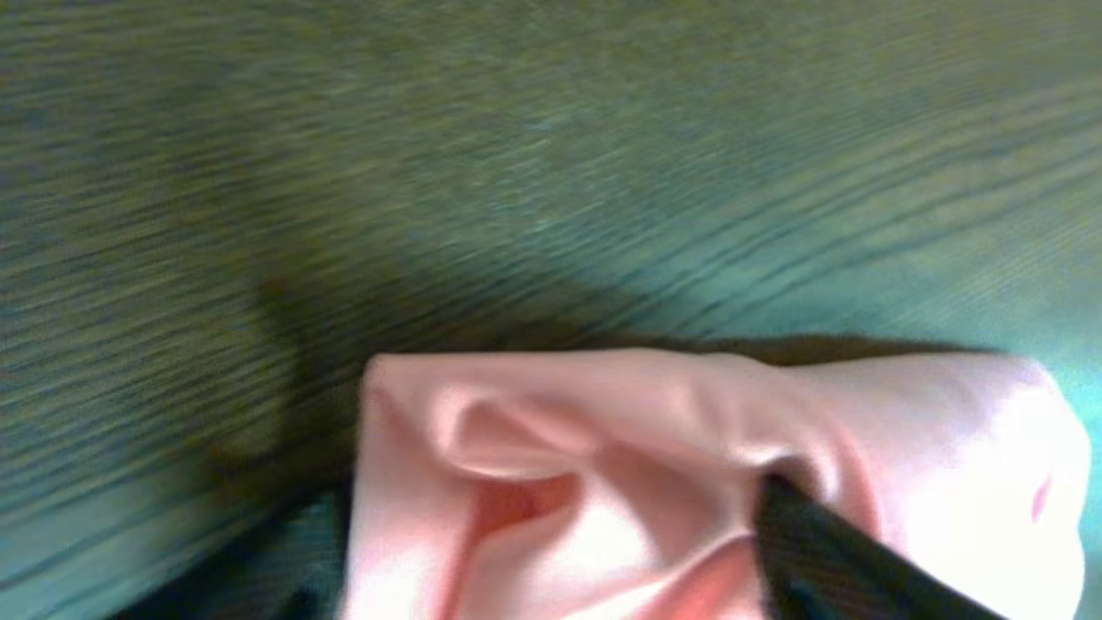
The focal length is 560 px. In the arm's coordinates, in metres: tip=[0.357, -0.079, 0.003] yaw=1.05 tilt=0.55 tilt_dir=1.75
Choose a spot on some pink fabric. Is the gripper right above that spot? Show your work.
Pink fabric: pixel (560, 472)
Going straight down, the gripper lands at: (530, 493)
Gap right in the image ~ 0.005 m
Gap up in the image ~ 0.003 m
Image right, in the arm's axes = (cos(yaw), sin(yaw)) = (cos(1.05), sin(1.05)) = (0.498, 0.867)
Image up, in the arm's axes = (-sin(yaw), cos(yaw)) = (-0.867, 0.498)
Move = gap right * image right + gap up * image up = 0.005 * (0.498, 0.867) + 0.003 * (-0.867, 0.498) = (0.000, 0.006) m
New position = tip + move = (0.357, -0.079) + (0.000, 0.006) = (0.357, -0.073) m
Distance to move = sqrt(0.000**2 + 0.006**2) = 0.006 m
Lined up (within 0.02 m)? 0.006 < 0.02, so yes
